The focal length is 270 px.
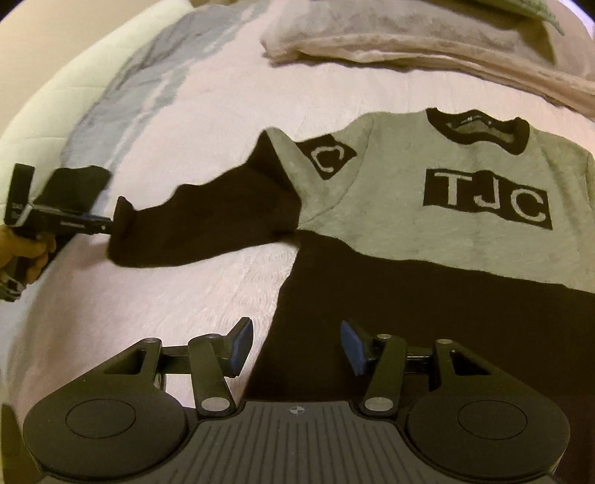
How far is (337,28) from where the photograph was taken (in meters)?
0.335

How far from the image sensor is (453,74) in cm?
27.3

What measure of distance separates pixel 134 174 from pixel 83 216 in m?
0.101

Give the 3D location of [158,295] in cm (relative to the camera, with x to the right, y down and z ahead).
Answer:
(-11.8, 3.4, 21.5)

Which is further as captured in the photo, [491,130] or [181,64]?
[181,64]

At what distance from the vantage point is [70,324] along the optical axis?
0.234 m

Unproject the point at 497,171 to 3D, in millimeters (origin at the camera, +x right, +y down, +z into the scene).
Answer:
(181, -76, 185)

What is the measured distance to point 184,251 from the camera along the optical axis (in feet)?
0.751

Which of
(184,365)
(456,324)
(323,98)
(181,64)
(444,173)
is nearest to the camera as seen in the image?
(184,365)

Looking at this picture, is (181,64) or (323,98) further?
(181,64)

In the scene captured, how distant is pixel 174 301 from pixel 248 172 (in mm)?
135

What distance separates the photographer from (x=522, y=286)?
0.142m

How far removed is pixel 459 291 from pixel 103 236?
1.226 ft

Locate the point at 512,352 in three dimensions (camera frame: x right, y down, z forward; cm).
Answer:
(14.0, 6.2, 12.5)

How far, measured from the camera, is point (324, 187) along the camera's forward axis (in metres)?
0.220

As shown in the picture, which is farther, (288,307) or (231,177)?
(231,177)

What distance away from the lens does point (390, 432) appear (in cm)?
4.6

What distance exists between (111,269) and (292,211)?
0.206m

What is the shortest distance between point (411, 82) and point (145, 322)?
399mm

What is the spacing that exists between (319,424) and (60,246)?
0.451m

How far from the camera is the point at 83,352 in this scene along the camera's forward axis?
211 millimetres

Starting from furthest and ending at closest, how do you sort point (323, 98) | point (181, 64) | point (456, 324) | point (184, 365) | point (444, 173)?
point (181, 64), point (323, 98), point (444, 173), point (456, 324), point (184, 365)

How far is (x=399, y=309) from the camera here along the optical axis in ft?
0.524
